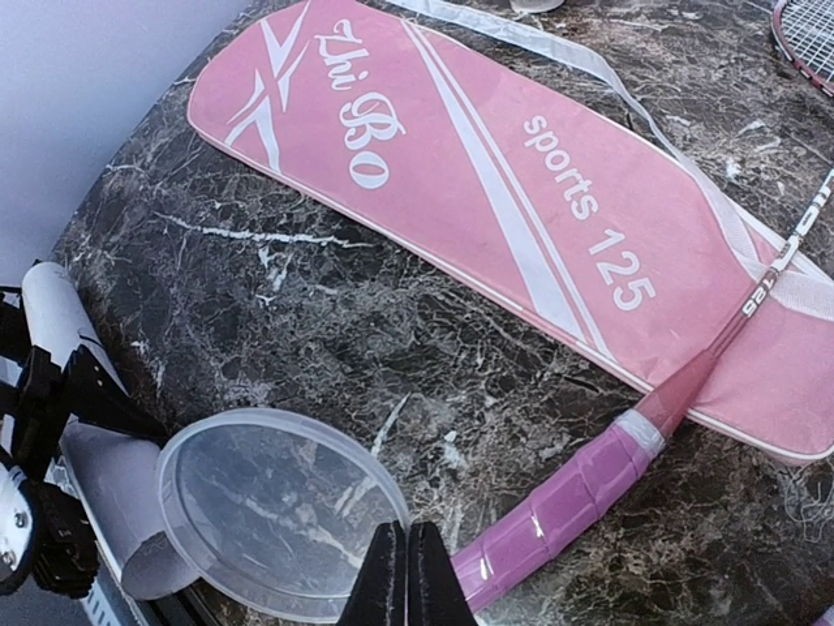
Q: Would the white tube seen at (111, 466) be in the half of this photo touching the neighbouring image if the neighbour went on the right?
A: no
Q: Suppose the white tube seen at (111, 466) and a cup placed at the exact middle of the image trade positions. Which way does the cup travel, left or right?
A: left
